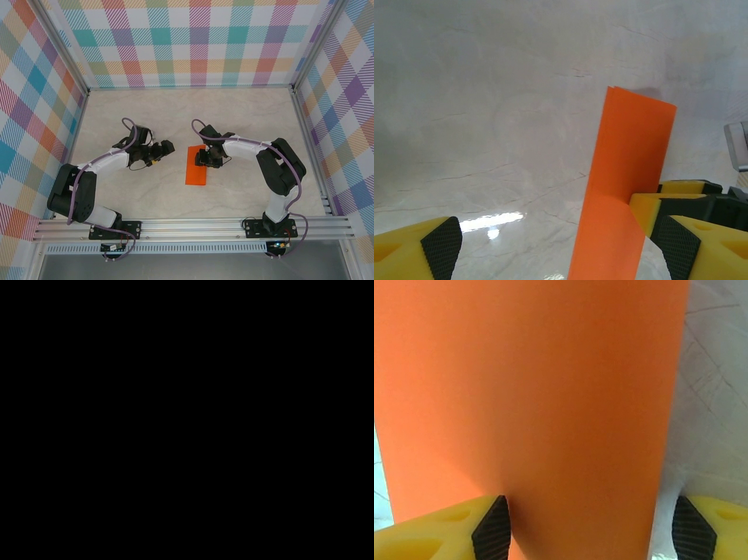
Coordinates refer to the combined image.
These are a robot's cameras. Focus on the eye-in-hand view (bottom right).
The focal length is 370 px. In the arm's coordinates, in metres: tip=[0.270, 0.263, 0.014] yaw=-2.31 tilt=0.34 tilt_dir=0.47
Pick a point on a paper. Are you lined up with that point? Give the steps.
Paper: at (525, 334)
Where the gripper would land: (597, 504)
Error right in the picture ≈ -0.017 m
Error up in the picture ≈ 0.044 m
Picture right, in the arm's axes = (cos(yaw), sin(yaw)) = (cos(-2.31), sin(-2.31)) = (-0.674, -0.739)
Picture up, in the arm's axes = (-sin(yaw), cos(yaw)) = (0.739, -0.674)
Move = error right × picture right + error up × picture up = -0.017 × (-0.674, -0.739) + 0.044 × (0.739, -0.674) = (0.044, -0.017) m
New position = tip + move = (0.270, 0.263) + (0.044, -0.017) = (0.314, 0.246) m
Distance to move = √(0.044² + (-0.017)²) = 0.047 m
Lined up (within 0.02 m)? 0.047 ≥ 0.02, so no
